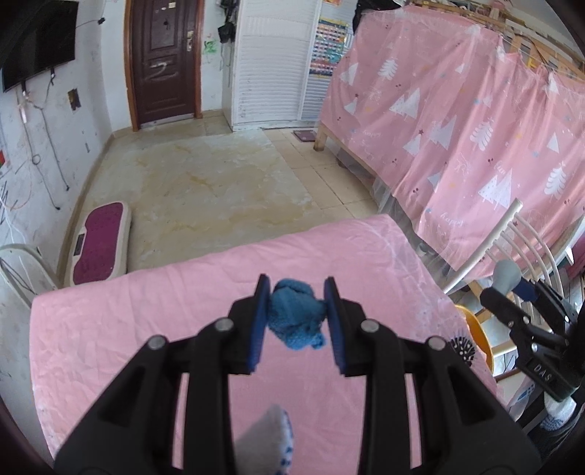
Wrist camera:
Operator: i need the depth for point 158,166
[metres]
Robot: 1.58
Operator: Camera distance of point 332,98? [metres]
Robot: 1.61
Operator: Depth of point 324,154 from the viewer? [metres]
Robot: 2.02
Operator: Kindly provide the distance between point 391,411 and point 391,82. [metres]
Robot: 1.65
